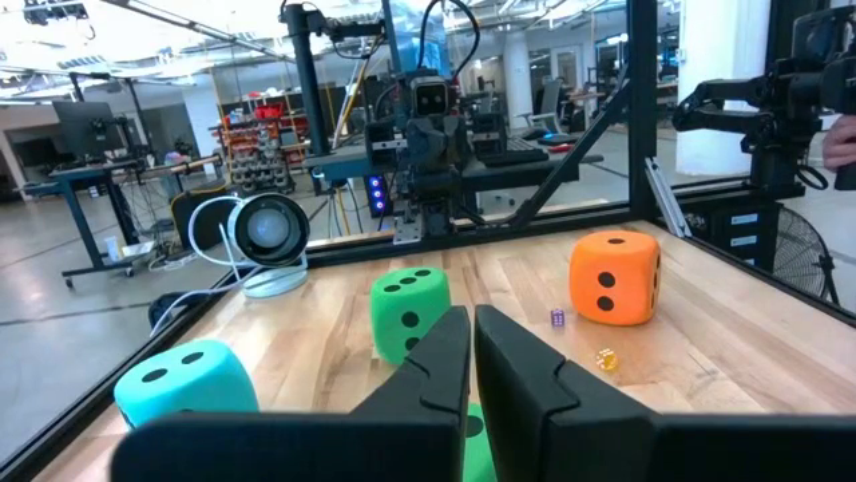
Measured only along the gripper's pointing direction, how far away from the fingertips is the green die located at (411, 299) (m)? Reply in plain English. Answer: Looking down the gripper's axis, the fingertips are behind the green die located at (411, 299) by 0.273 m.
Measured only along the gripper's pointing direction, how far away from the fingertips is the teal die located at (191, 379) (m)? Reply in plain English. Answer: Looking down the gripper's axis, the fingertips are behind the teal die located at (191, 379) by 0.169 m.
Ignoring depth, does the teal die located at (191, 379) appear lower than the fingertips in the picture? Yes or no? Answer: Yes.
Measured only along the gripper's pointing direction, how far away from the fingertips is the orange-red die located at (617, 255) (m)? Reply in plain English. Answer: Looking down the gripper's axis, the fingertips are behind the orange-red die located at (617, 255) by 0.305 m.
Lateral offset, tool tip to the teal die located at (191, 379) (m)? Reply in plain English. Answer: To be in line with the teal die located at (191, 379), the fingertips should slide 0.189 m left.
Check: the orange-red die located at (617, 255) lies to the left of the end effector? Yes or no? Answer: No
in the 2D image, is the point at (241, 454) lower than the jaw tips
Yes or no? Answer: Yes.
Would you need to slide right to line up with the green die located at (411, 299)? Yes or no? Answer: No
